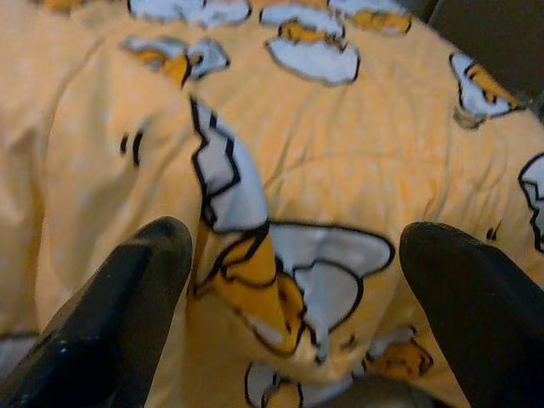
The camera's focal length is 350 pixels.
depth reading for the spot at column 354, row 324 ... 32.9cm
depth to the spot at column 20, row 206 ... 22.1cm
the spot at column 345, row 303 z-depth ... 31.5cm
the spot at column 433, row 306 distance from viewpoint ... 8.9cm
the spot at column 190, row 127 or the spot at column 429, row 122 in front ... The spot at column 190, row 127
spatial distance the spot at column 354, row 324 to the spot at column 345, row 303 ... 3.1cm
